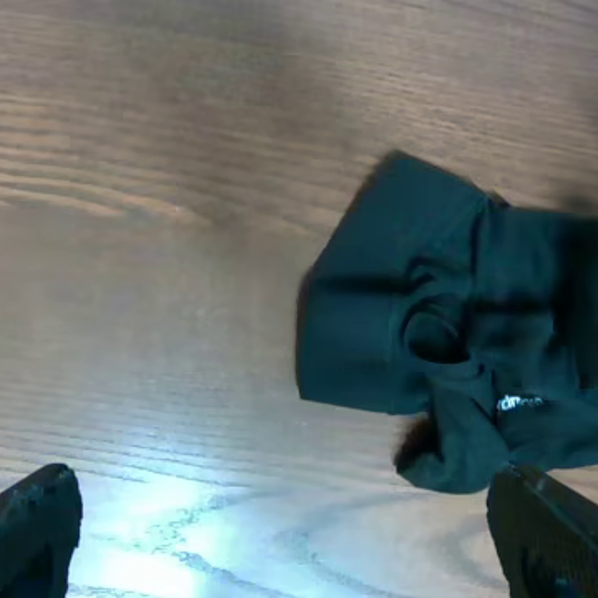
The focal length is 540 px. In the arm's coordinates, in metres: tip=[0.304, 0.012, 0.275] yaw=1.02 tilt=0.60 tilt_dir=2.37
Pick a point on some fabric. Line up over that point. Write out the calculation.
Fabric: at (479, 301)
Going straight down, the gripper lands at: (224, 399)
Error right in the picture ≈ 0.184 m
Error up in the picture ≈ 0.071 m
Picture right, in the arm's axes = (cos(yaw), sin(yaw)) = (cos(1.02), sin(1.02)) = (0.523, 0.852)
Picture up, in the arm's axes = (-sin(yaw), cos(yaw)) = (-0.852, 0.523)
Move = error right * picture right + error up * picture up = 0.184 * (0.523, 0.852) + 0.071 * (-0.852, 0.523) = (0.036, 0.194) m
Target = tip + move = (0.304, 0.012) + (0.036, 0.194) = (0.340, 0.206) m
Distance to move = sqrt(0.036^2 + 0.194^2) = 0.197 m
Already lined up (within 0.02 m)? 0.197 >= 0.02, so no
